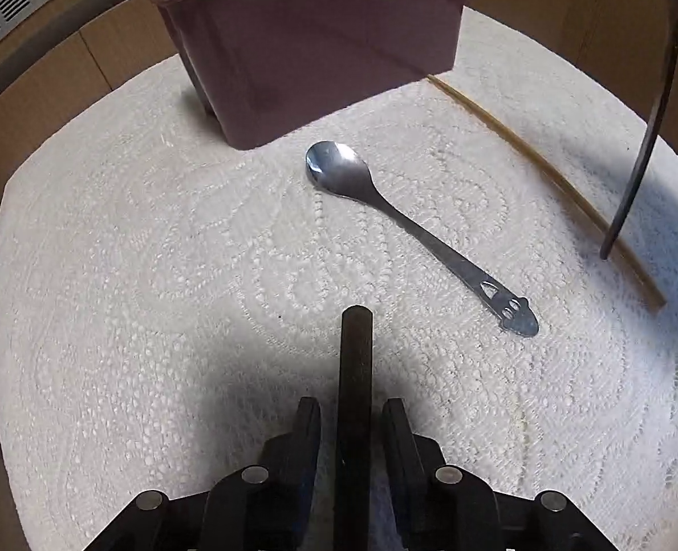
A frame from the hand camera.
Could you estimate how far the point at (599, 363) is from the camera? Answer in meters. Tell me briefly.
Depth: 0.118m.
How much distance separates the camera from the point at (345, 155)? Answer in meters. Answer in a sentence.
The depth is 0.165m.
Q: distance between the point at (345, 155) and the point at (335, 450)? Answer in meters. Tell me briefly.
~0.131m
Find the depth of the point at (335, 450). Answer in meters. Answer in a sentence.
Its depth is about 0.112m.
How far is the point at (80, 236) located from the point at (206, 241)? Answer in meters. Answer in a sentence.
The distance is about 0.104m.
